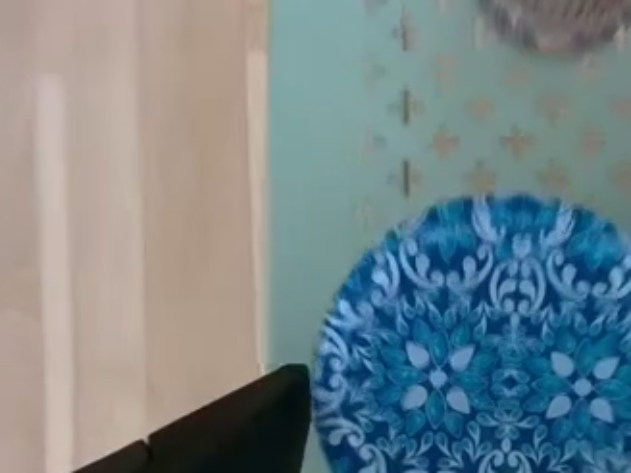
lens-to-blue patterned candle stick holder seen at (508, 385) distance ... 8.6 cm
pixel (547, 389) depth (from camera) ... 8.5 cm
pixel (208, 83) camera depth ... 29.5 cm
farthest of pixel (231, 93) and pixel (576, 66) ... pixel (231, 93)
